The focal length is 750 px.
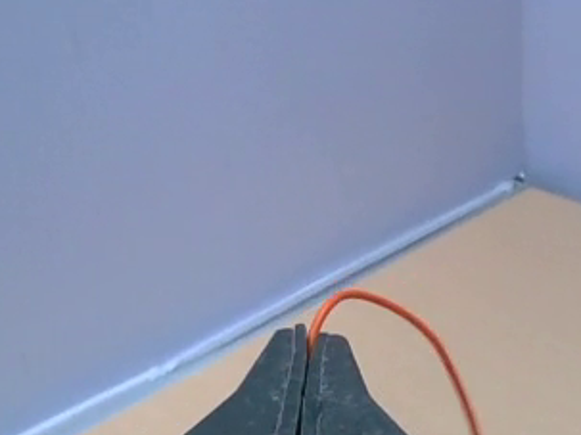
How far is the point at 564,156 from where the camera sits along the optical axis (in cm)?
93.0

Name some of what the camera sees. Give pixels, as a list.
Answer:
- orange wire (428, 332)

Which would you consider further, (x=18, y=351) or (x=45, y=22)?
(x=18, y=351)

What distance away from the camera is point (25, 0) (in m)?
0.59

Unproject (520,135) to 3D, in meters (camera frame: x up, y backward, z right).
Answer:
(0.108, -0.982, 0.305)

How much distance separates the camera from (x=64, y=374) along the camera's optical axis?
0.71 metres

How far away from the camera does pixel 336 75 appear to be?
0.78 m

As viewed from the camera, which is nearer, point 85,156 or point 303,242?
point 85,156

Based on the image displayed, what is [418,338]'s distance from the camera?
2.371 ft

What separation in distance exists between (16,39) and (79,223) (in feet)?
0.54

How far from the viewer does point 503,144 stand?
3.176 ft

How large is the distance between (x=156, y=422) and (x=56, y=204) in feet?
0.70

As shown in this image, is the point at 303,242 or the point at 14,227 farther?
the point at 303,242

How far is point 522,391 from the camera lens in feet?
2.07

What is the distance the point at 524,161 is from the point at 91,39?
1.973ft

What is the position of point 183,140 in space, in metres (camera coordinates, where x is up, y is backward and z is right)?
(0.070, -0.708, -0.098)

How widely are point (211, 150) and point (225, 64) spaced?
8.2 centimetres

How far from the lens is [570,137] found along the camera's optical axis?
35.87 inches
